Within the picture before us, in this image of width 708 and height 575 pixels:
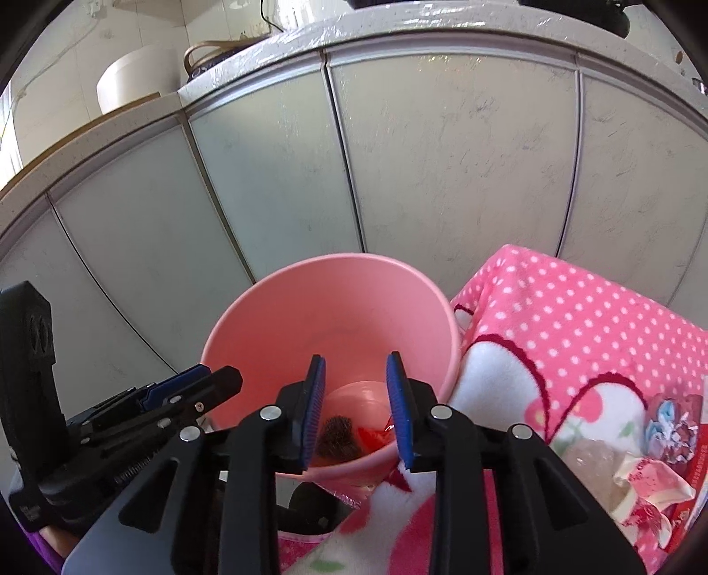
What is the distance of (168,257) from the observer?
50.2 centimetres

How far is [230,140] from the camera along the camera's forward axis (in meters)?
0.467

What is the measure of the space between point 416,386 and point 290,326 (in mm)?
241

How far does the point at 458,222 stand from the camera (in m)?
0.444

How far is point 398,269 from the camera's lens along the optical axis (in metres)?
0.257

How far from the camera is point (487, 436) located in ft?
0.235

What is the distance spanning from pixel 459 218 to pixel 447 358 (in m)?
0.332

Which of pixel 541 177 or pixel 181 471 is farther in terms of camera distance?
pixel 541 177

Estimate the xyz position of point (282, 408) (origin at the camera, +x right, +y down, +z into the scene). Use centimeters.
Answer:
(-2.4, 3.8, 8.1)

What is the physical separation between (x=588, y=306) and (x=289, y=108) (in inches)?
20.08

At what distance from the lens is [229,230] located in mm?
658

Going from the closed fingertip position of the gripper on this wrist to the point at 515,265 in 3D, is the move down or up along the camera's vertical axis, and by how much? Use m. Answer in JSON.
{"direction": "up", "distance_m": 0.061}

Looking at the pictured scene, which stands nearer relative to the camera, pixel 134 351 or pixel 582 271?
pixel 582 271

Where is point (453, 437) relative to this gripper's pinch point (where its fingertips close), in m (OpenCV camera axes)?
(0.027, 0.005, -0.063)

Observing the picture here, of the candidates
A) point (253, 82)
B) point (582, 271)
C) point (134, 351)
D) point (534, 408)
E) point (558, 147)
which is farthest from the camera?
point (134, 351)

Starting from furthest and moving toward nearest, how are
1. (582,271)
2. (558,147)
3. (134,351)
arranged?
(134,351) > (558,147) > (582,271)

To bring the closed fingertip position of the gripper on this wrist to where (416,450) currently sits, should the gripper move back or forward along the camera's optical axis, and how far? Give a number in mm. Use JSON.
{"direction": "back", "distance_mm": 63}

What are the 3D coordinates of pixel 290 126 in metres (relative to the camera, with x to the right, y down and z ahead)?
(-0.116, -0.296, 0.414)

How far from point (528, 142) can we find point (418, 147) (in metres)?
0.176

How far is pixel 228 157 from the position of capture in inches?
19.64

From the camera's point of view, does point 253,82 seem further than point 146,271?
No

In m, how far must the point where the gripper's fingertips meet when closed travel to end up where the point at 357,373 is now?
0.293

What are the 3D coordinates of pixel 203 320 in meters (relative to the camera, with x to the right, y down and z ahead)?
(-0.389, 0.073, 0.622)

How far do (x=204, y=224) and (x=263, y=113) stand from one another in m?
0.316

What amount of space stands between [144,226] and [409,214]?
1.764 ft

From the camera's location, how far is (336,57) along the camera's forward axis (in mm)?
304

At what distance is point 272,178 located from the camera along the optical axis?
50.8 centimetres
